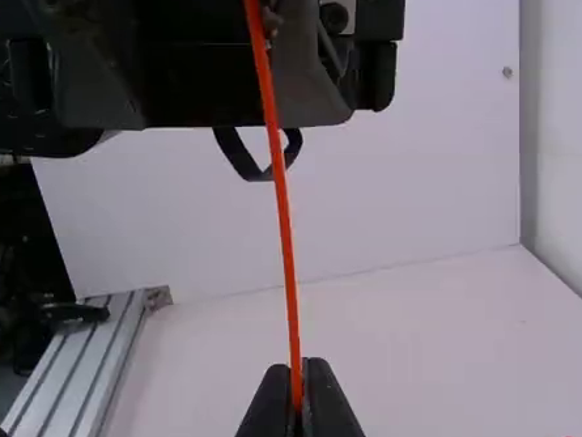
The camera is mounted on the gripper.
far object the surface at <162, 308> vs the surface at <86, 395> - The surface at <162, 308>.
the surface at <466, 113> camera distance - 80 centimetres.
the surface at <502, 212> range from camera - 87 centimetres.
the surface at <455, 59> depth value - 76 centimetres.
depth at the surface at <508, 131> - 81 centimetres.
